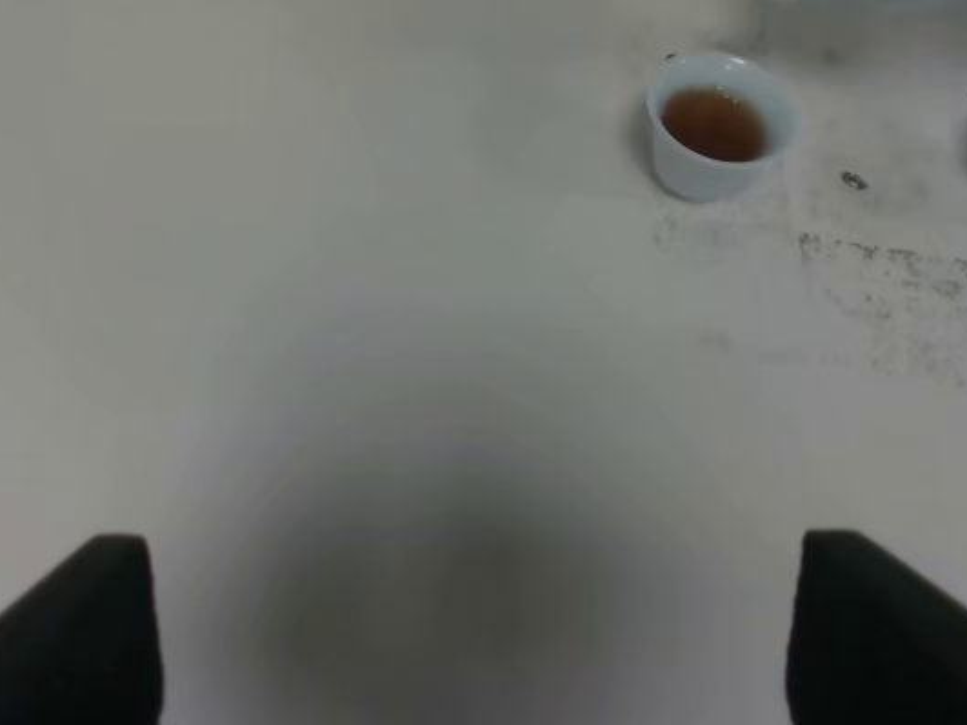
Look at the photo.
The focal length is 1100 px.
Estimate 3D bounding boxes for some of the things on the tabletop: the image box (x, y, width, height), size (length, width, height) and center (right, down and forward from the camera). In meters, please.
small white cup: [647, 53, 153, 149], [0.062, 0.057, 0.032], [0.095, -0.093, 0.455] m

